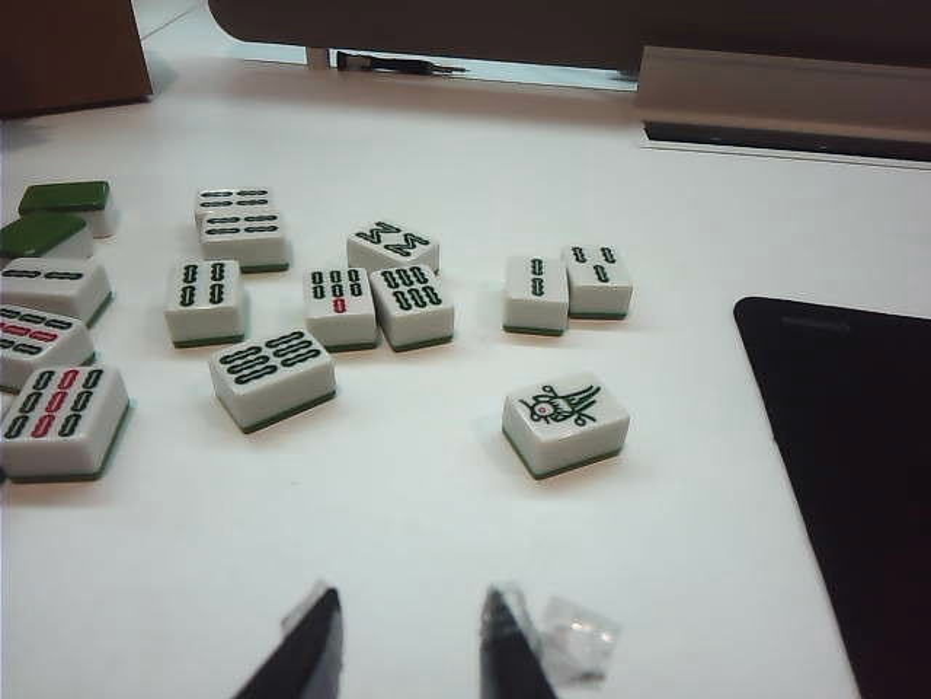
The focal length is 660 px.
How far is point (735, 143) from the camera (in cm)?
58.9
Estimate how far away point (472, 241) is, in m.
0.42
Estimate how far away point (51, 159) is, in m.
0.48
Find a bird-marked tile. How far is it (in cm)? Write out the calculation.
Pixel: (568, 421)
Opposite edges: (508, 441), (621, 405)
Span in the image = sqrt((621 - 508)^2 + (441 - 405)^2) = 119 px
True span: about 4.9 cm
Depth = focal length * true span / span in the image = 660 * 4.9 / 119 = 27.2 cm
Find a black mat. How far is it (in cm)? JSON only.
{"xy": [857, 482], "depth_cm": 27.3}
